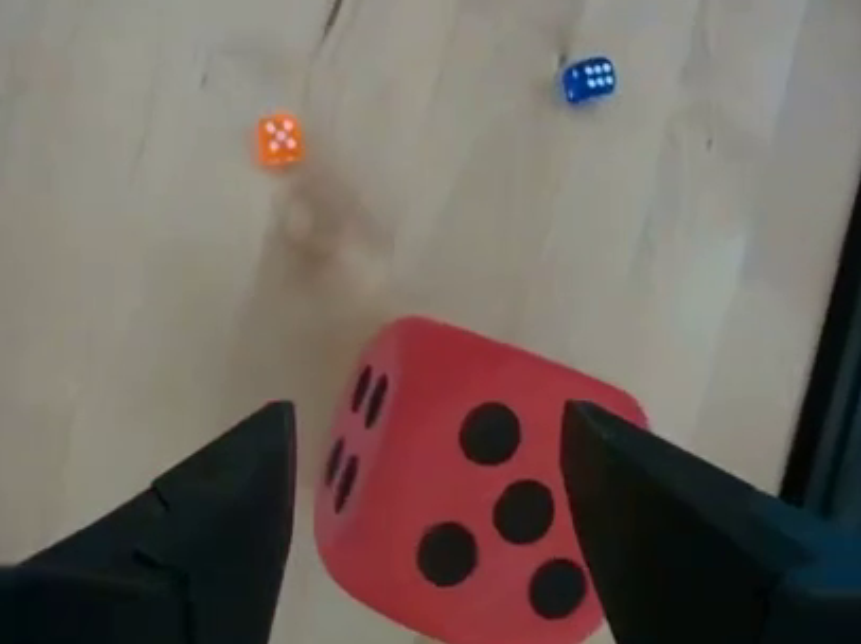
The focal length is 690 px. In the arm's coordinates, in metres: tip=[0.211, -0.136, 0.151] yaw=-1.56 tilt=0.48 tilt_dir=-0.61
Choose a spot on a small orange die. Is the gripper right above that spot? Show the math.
Small orange die: at (278, 145)
Where the gripper would land: (261, 374)
Gap right in the image ≈ 0.005 m
Gap up in the image ≈ 0.091 m
Image right, in the arm's axes = (cos(yaw), sin(yaw)) = (cos(-1.56), sin(-1.56)) = (0.011, -1.000)
Image up, in the arm's axes = (-sin(yaw), cos(yaw)) = (1.000, 0.011)
Move = gap right · image right + gap up · image up = 0.005 · (0.011, -1.000) + 0.091 · (1.000, 0.011) = (0.091, -0.004) m
Goal = tip + move = (0.211, -0.136) + (0.091, -0.004) = (0.302, -0.140) m
Distance to move = √(0.091² + (-0.004)²) = 0.091 m
Lined up (within 0.02 m)? 0.091 ≥ 0.02, so no
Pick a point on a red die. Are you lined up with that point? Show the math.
Red die: at (444, 526)
Where the gripper would land: (261, 374)
Gap right in the image ≈ 0.033 m
Gap up in the image ≈ -0.035 m
Image right, in the arm's axes = (cos(yaw), sin(yaw)) = (cos(-1.56), sin(-1.56)) = (0.011, -1.000)
Image up, in the arm's axes = (-sin(yaw), cos(yaw)) = (1.000, 0.011)
Move = gap right · image right + gap up · image up = 0.033 · (0.011, -1.000) + (-0.035) · (1.000, 0.011) = (-0.035, -0.033) m
Goal = tip + move = (0.211, -0.136) + (-0.035, -0.033) = (0.176, -0.169) m
Distance to move = √((-0.035)² + (-0.033)²) = 0.048 m
Lined up (within 0.02 m)? 0.048 ≥ 0.02, so no
